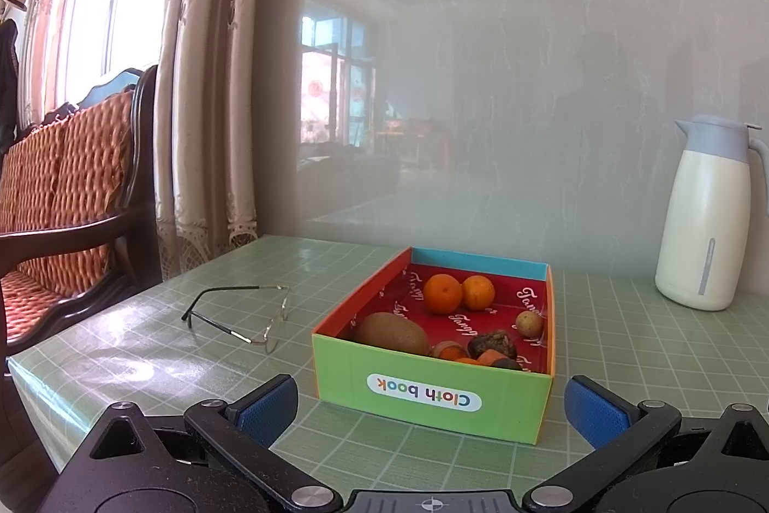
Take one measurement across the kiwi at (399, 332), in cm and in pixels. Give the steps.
True size ≈ 5.8 cm
Opposite edges: (358, 324), (428, 339)
Apparent size = √((428 − 358)² + (339 − 324)²) = 72 px
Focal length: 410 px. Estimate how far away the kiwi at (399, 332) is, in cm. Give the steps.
Distance = focal length × true size / apparent size = 410 × 5.8 / 72 = 33.0 cm
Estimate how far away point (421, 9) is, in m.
0.59
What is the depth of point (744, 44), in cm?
43.7
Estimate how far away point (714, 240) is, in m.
0.45
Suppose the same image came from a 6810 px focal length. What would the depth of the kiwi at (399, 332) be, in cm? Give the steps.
Distance = focal length × true size / apparent size = 6810 × 5.8 / 72 = 548.6 cm
